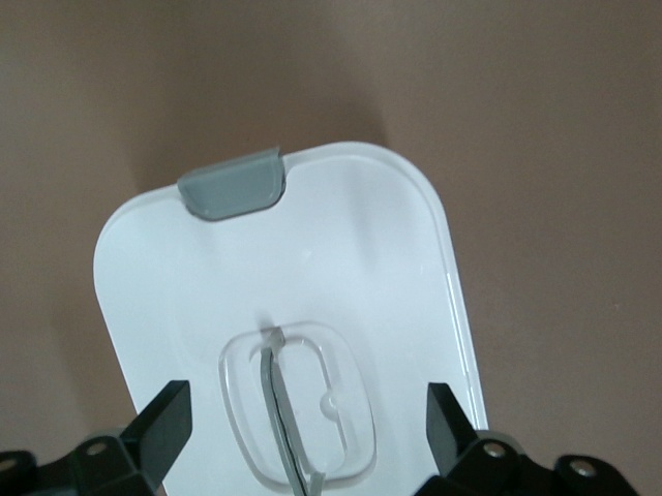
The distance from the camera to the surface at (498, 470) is 10 cm.
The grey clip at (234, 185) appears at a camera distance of 23 cm.
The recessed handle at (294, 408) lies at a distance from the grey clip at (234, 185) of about 16 cm.
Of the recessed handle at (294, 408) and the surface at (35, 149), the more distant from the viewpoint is the surface at (35, 149).
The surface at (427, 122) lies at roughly 37 cm from the camera.
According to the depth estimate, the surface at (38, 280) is 44 cm from the camera.
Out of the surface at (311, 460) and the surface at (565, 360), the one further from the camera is the surface at (565, 360).
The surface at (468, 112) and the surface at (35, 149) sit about 43 cm from each other.
